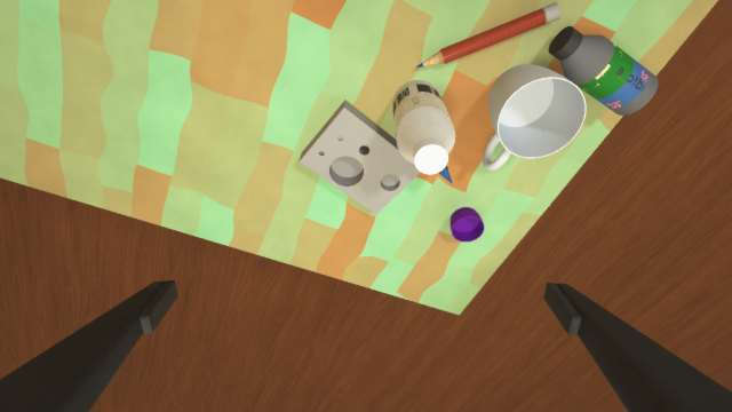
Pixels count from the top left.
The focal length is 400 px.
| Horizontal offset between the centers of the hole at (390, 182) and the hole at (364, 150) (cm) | 5.5 |
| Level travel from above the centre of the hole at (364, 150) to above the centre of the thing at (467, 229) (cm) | 18.3 |
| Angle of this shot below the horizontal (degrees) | 55 |
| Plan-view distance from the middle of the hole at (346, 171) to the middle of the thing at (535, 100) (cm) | 21.9 |
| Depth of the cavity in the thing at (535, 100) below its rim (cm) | 6.6 |
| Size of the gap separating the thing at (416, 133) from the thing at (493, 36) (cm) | 1.6 |
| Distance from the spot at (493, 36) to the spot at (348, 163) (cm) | 21.8 |
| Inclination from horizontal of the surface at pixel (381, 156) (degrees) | 0 |
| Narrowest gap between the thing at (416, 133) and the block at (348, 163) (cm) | 2.0 |
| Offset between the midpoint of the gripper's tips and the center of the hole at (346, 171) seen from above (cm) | 16.6 |
